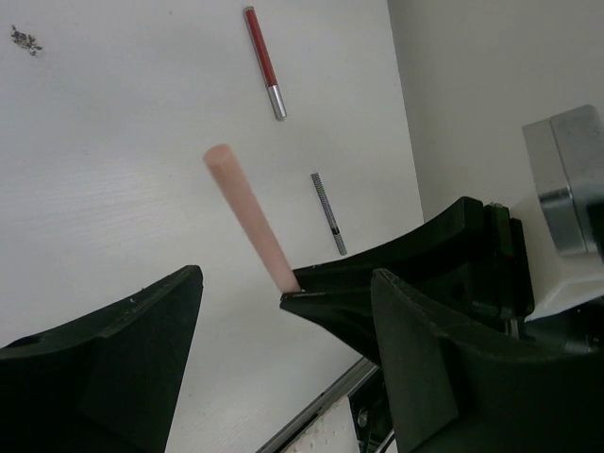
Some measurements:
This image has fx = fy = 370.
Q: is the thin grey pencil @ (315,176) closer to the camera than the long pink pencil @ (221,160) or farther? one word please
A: farther
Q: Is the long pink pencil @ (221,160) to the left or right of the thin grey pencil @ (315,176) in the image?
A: left
